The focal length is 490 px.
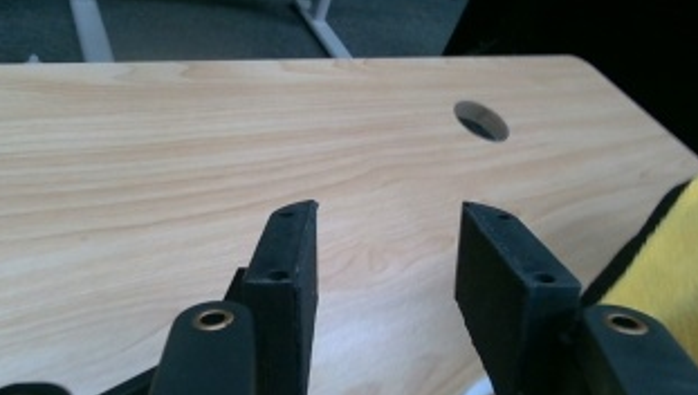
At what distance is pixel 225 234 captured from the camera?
23.8 cm

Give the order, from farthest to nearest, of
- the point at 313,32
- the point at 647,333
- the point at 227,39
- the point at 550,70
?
the point at 313,32 > the point at 227,39 > the point at 550,70 > the point at 647,333

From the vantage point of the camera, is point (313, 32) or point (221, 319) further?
point (313, 32)

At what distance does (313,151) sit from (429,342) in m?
0.134

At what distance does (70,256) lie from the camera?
0.666 ft

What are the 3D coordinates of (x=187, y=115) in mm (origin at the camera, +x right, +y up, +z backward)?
(-95, 48, -286)

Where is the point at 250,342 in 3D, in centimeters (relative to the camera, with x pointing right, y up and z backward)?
(-1.3, -1.9, -6.3)

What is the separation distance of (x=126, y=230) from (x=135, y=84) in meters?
0.109

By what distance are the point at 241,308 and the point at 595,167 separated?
1.350ft

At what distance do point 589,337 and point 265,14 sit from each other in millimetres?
1738

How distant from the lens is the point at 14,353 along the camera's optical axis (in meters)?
0.171

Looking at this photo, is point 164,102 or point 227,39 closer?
point 164,102

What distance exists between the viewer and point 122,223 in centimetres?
22.3

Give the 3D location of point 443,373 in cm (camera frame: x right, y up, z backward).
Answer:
(4.5, -8.4, -22.8)

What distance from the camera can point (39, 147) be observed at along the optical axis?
0.234m

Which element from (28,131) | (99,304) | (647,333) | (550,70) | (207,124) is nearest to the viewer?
(647,333)

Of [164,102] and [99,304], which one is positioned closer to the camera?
[99,304]

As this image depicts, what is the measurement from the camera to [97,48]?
1.201 metres

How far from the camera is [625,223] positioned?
0.371 metres

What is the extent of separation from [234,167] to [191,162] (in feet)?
0.075

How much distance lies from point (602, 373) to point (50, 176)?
0.241 meters

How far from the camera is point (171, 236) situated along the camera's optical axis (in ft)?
0.745

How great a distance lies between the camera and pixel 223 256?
22.9 cm
